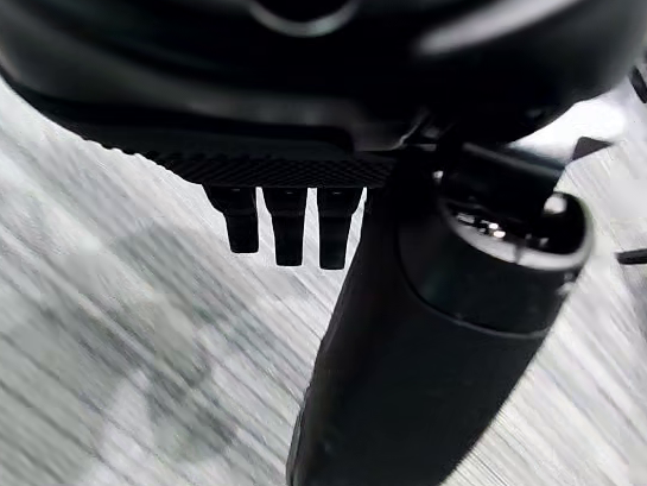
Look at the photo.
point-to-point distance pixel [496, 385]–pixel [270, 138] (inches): 2.3
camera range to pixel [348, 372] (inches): 2.8
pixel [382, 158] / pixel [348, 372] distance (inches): 1.7
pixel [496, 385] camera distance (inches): 2.4
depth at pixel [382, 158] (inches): 2.6
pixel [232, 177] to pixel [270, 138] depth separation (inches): 0.8
